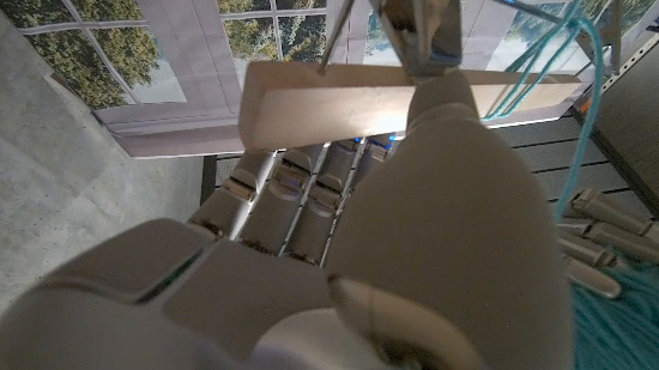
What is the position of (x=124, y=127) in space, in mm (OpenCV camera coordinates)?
(-552, -142, 700)

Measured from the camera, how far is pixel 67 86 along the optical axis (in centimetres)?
64.2

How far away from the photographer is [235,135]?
0.795 m

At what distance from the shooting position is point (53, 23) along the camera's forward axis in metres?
0.495

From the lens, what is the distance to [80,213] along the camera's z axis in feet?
2.157

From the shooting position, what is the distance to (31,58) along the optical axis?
573 mm

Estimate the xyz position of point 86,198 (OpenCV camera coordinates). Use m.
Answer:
(-0.638, 0.033, 0.679)

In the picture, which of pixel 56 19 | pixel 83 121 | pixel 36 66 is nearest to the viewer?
pixel 56 19

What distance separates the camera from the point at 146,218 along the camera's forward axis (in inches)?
36.04

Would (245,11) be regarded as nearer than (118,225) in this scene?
Yes

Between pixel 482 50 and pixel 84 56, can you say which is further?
pixel 482 50

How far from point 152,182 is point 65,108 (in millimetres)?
364

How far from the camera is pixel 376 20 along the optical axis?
627mm

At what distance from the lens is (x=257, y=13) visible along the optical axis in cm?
56.3

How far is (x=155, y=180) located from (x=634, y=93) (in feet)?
10.146

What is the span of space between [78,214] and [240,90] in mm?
501

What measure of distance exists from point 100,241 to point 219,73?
540 mm
